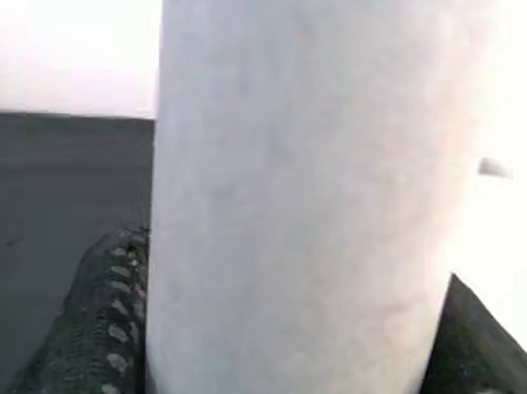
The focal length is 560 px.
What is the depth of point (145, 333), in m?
0.068
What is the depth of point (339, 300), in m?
0.053
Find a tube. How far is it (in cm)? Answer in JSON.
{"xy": [328, 15], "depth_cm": 5.2}
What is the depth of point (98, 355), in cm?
6.1
